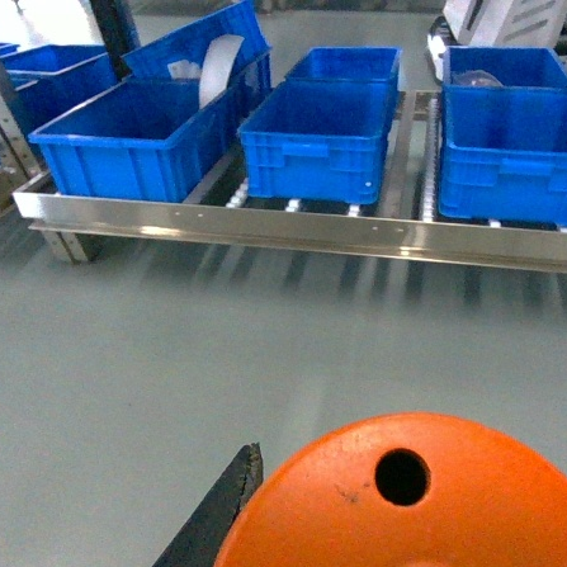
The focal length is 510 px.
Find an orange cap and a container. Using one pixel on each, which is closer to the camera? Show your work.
Orange cap: pixel (415, 510), depth ≈ 6.9 cm
Container: pixel (161, 155), depth ≈ 114.3 cm
Compare the depths: 6.9 < 114.3
Closer: orange cap
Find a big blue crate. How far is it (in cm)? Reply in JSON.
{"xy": [525, 174], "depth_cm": 106.6}
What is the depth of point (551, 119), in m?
1.367
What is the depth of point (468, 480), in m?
0.069
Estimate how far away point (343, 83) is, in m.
1.459
